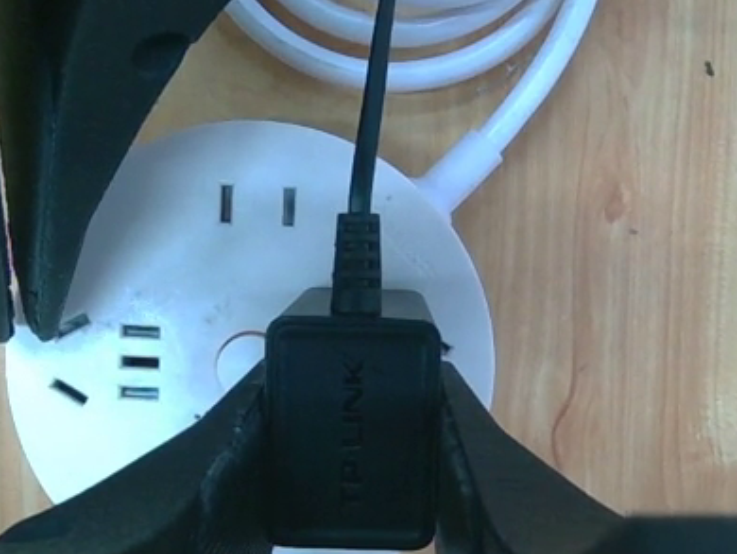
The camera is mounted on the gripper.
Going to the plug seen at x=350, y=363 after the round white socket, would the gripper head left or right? right
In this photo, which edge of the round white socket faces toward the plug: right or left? right
